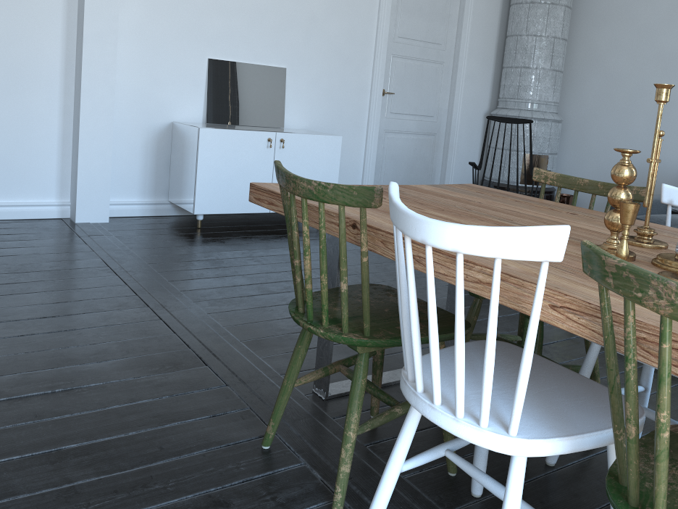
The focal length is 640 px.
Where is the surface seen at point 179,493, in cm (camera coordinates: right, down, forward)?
(-40, 59, 168)

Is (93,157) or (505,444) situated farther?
(93,157)

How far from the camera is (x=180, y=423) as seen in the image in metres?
2.00

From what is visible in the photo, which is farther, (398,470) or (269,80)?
(269,80)

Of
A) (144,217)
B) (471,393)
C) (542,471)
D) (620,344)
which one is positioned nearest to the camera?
(620,344)

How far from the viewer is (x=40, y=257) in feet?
11.7

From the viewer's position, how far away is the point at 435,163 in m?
6.49

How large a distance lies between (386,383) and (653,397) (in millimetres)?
1038

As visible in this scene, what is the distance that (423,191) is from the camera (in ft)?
7.51

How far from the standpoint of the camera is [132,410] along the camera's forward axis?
2046 millimetres

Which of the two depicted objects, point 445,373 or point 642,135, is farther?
point 642,135

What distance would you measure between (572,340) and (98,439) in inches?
83.9

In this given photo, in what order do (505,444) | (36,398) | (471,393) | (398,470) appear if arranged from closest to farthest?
(505,444)
(471,393)
(398,470)
(36,398)

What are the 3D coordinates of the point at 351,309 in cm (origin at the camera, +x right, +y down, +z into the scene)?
(3, 15, 178)

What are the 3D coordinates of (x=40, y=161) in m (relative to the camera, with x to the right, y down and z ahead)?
(-2.06, -0.64, 4.38)

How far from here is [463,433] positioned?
122 centimetres

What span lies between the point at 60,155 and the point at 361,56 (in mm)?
2687

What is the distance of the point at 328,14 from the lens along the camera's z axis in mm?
5318

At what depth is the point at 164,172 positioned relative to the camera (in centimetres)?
489

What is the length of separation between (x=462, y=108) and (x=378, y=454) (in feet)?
16.7

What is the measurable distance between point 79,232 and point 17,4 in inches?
60.9

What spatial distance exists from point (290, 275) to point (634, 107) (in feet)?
13.3

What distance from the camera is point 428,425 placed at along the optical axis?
2123mm
